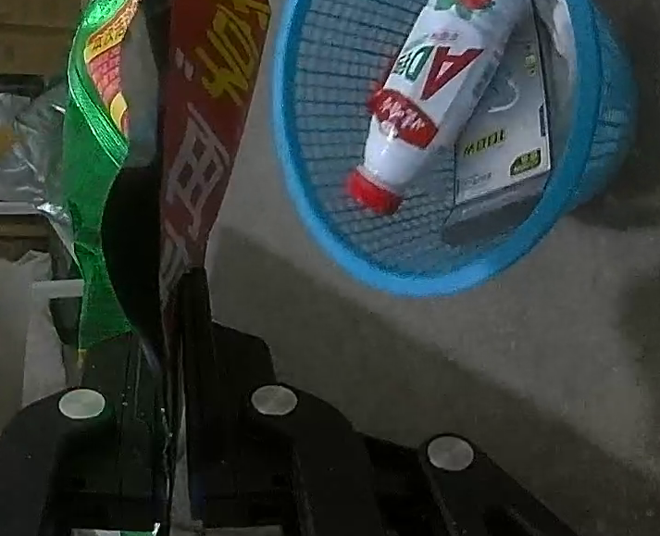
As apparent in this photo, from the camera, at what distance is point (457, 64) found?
14.16 inches

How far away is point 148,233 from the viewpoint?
0.080 metres

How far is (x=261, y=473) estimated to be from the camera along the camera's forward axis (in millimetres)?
78

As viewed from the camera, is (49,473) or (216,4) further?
(216,4)

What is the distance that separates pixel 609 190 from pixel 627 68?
9.9 cm

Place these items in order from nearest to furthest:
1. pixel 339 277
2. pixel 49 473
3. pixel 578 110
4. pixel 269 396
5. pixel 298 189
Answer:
pixel 49 473 < pixel 269 396 < pixel 578 110 < pixel 298 189 < pixel 339 277

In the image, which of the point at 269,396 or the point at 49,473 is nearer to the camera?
the point at 49,473

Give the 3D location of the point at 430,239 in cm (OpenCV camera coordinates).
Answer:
(7.2, -1.8, 40.5)

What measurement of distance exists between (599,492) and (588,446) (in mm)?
47

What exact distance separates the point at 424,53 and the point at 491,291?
25.7 centimetres

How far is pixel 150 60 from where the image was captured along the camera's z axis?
0.078 meters

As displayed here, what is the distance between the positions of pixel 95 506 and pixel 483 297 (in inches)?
20.03

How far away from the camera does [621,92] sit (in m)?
0.363

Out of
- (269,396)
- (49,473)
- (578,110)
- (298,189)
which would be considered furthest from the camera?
(298,189)

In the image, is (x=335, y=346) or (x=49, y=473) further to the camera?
(x=335, y=346)

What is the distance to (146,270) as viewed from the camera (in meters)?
0.082

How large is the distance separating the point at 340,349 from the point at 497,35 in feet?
1.463

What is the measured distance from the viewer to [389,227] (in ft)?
1.349

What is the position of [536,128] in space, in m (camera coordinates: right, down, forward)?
(0.149, -0.088, 0.375)

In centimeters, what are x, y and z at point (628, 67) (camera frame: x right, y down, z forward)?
(24.7, -13.8, 39.1)

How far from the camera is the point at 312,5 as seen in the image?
1.267 feet

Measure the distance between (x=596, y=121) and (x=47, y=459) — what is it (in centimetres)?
25.6

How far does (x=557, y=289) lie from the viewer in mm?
484
